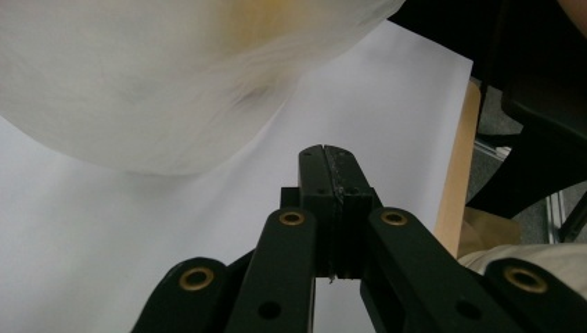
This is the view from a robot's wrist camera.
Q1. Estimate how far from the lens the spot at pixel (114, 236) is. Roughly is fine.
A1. 22 centimetres.

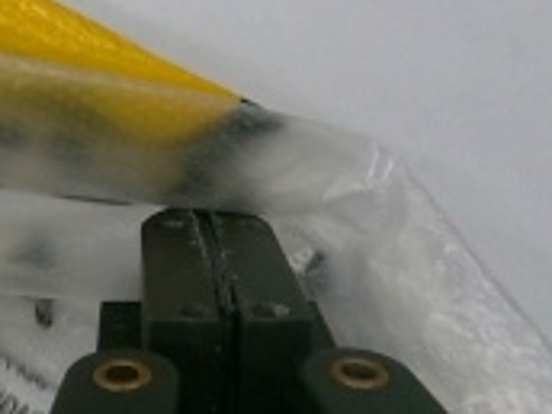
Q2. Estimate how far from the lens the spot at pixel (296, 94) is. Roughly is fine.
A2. 13 centimetres.

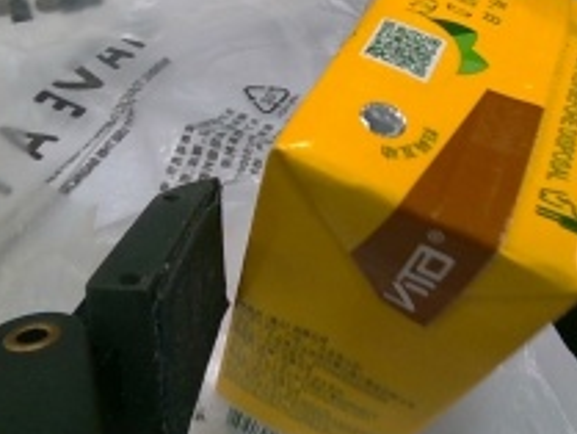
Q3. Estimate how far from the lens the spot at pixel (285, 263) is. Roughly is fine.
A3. 8 centimetres.

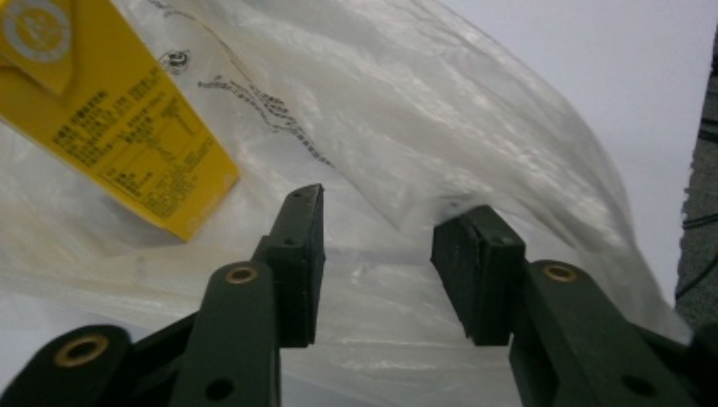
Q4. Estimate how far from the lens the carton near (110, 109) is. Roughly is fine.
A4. 11 centimetres.

